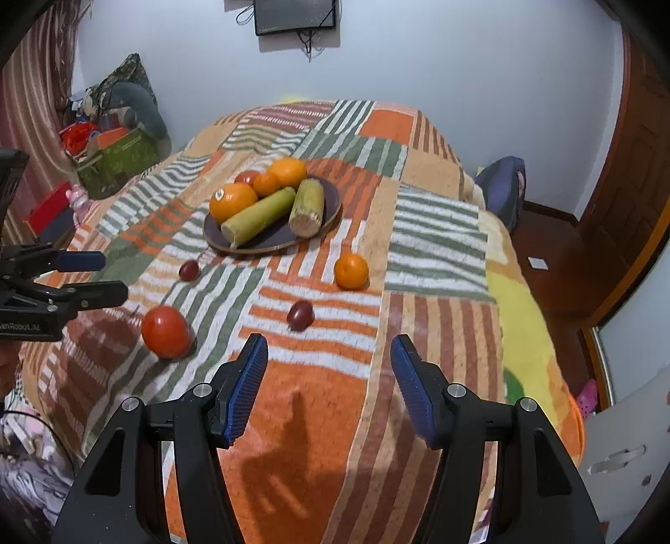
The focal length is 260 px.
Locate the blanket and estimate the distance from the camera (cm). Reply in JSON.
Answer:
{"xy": [435, 234], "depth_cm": 28.3}

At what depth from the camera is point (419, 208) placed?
13.30 inches

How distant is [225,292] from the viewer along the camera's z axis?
24.6 cm

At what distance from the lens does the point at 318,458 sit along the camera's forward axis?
146mm

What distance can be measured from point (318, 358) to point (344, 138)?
18.36 inches

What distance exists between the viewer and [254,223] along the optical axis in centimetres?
28.4

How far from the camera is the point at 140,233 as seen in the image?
318mm

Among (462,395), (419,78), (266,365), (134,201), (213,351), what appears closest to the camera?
(462,395)

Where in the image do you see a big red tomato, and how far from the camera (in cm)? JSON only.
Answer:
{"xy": [166, 331], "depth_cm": 17.6}

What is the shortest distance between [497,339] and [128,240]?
0.491 m

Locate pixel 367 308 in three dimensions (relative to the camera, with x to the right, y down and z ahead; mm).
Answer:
(36, 28, 233)

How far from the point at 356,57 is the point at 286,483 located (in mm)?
1462

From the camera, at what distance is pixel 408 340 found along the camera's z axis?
10.6 cm

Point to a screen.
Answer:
(295, 15)

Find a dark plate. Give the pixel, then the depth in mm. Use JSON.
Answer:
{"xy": [330, 201], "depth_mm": 332}

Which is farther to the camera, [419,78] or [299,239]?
[419,78]

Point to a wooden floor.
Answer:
[557,260]

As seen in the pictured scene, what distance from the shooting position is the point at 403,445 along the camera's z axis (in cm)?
15.3

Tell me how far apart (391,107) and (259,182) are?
52.0cm

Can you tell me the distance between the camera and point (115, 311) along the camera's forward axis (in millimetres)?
223

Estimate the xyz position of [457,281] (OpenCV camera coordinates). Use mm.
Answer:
(139, 5, 253)

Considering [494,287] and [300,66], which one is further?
[300,66]
